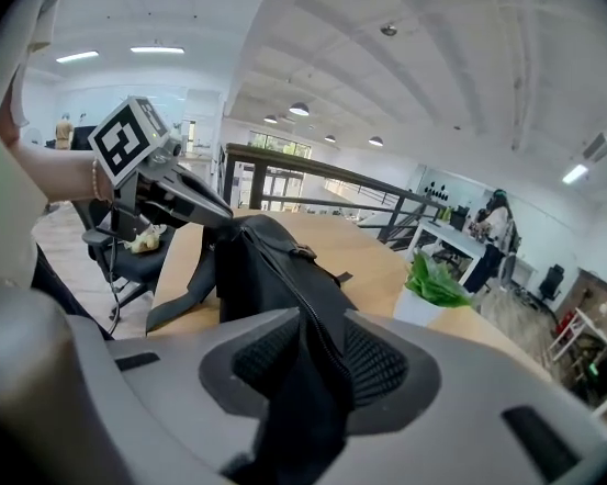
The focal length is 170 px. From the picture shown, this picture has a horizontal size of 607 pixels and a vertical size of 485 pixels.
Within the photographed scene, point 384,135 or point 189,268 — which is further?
point 384,135

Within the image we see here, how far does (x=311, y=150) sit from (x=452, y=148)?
5.376m

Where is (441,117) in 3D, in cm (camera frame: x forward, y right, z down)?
(322.8, 415.4, -376.7)

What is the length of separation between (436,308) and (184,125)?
5953 mm

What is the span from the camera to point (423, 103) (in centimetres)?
304.4

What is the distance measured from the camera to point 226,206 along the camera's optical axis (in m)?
0.226

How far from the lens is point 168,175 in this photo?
6.34 inches

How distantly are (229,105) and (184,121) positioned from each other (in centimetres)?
135.2

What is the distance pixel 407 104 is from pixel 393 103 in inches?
18.06

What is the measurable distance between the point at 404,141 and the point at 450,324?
22.720 ft

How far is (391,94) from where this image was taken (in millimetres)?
3293

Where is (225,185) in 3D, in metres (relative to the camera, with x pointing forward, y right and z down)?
(0.745, -0.381, -0.268)

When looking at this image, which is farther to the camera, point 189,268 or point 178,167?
point 189,268

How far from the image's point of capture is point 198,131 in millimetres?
3832

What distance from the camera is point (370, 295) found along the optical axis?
390mm

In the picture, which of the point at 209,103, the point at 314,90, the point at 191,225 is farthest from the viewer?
the point at 314,90

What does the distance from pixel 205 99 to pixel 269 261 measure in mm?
5720

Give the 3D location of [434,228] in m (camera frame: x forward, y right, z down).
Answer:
(1.561, 1.485, -0.138)

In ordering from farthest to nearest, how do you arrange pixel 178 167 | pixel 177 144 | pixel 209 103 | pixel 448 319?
pixel 209 103 > pixel 448 319 > pixel 178 167 > pixel 177 144

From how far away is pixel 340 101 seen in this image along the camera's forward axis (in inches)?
174.34

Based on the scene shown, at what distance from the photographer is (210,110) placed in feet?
11.816

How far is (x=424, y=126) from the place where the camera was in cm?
418.6

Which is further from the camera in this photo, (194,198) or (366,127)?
(366,127)
